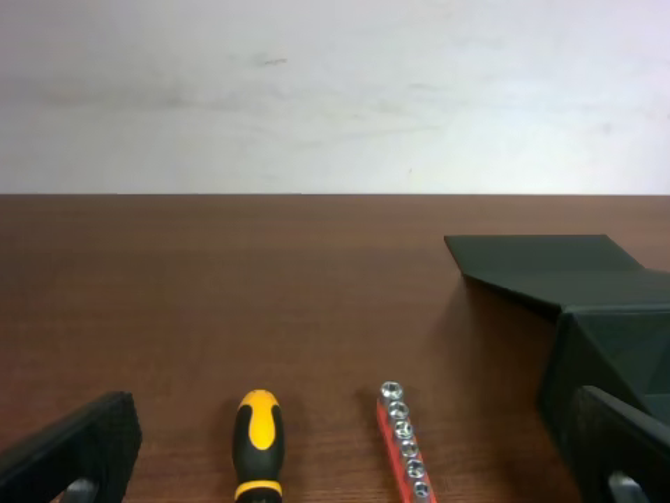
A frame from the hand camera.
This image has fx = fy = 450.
In this photo, of the surface at (x=415, y=295) and the surface at (x=147, y=155), the one closer to the camera is the surface at (x=415, y=295).
Going straight from the surface at (x=147, y=155) to the surface at (x=217, y=401) covers 39.6cm.
Along the camera's viewing axis, the surface at (x=494, y=280) is 45.2cm out.
The direct distance between the surface at (x=415, y=295) and the surface at (x=66, y=222) works out to 41.6cm.
